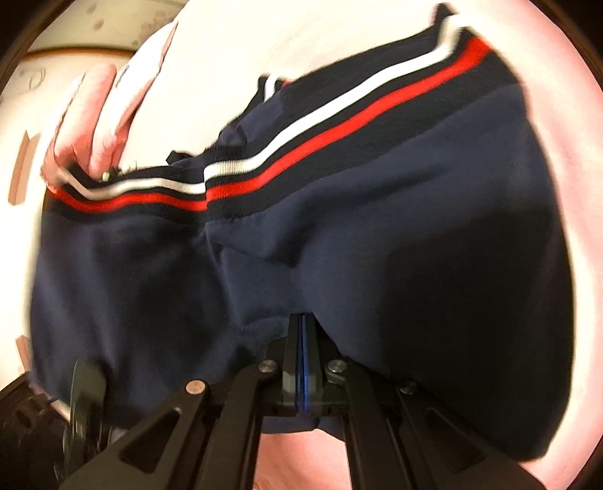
> What's the camera's distance to the point at (146, 135)? (Unit: centimetres)
38.4 centimetres
> Is the separation between the point at (271, 138) and the camera under 5.9 centimetres?
nope
> I need to know: is the point at (217, 193) over 30 centimetres from the camera?
nope
> How much distance separates the camera from the point at (322, 397)? (Unit: centimetres)
6.9 centimetres
> If you measured straight from the point at (439, 273) to the point at (217, 193) with a ruler, what would you get? (Unit: centimetres)
11.6 centimetres
> Now find how far the point at (366, 362) is from the point at (146, 135). (Unit: centimetres)
58.4 centimetres
